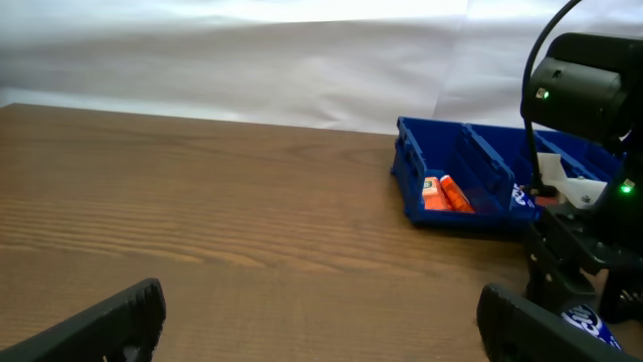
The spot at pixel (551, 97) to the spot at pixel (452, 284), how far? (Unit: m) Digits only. 0.192
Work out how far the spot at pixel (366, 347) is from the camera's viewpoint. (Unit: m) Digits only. 0.260
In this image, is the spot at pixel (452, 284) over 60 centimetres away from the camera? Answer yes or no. No.
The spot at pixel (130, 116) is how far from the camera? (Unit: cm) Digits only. 60.3
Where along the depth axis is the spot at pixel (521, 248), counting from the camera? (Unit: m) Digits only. 0.374
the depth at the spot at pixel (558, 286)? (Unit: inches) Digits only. 9.4
